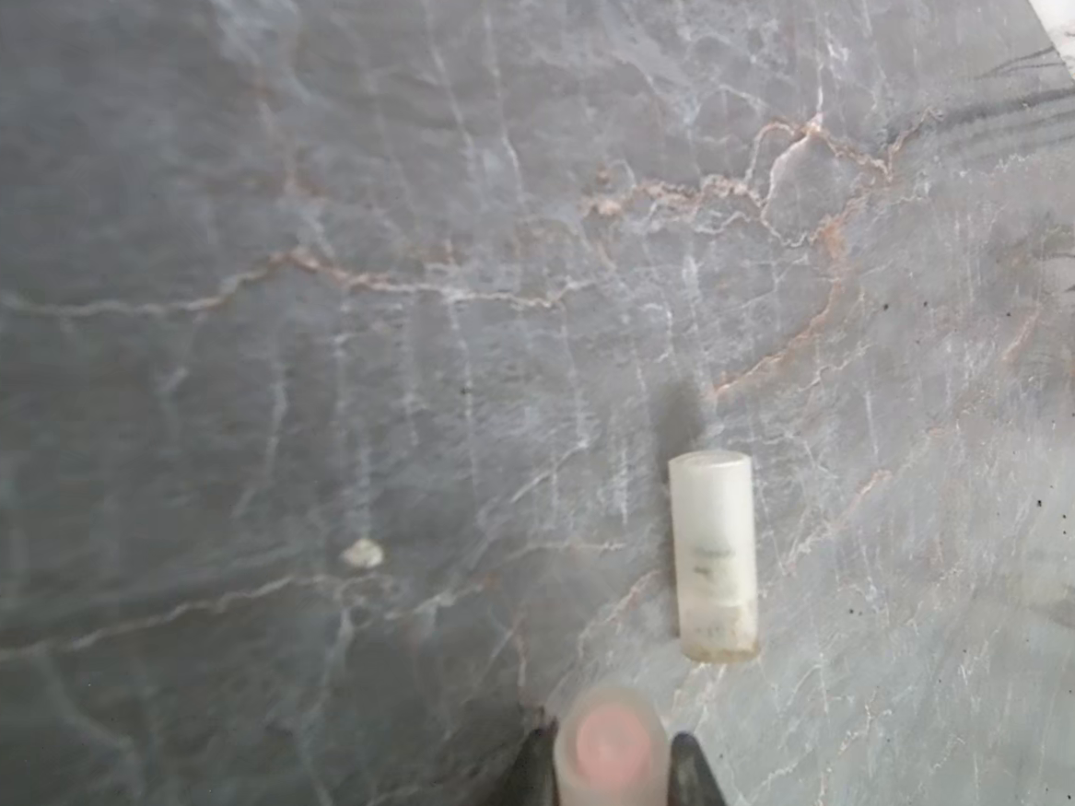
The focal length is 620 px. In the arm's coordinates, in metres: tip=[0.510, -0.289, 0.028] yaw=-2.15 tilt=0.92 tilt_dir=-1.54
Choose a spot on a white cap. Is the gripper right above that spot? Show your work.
White cap: at (711, 554)
Spot straight below the gripper: (605, 757)
Gap right in the image: about 0.026 m
Gap up in the image: about 0.026 m
Image right, in the arm's axes = (cos(yaw), sin(yaw)) = (cos(-2.15), sin(-2.15)) = (-0.547, -0.837)
Image up, in the arm's axes = (-sin(yaw), cos(yaw)) = (0.837, -0.547)
Move = gap right * image right + gap up * image up = 0.026 * (-0.547, -0.837) + 0.026 * (0.837, -0.547) = (0.008, -0.036) m
New position = tip + move = (0.510, -0.289) + (0.008, -0.036) = (0.518, -0.325) m
Length of the move = sqrt(0.008^2 + (-0.036)^2) = 0.037 m
Lined up (within 0.02 m)? 0.037 >= 0.02, so no
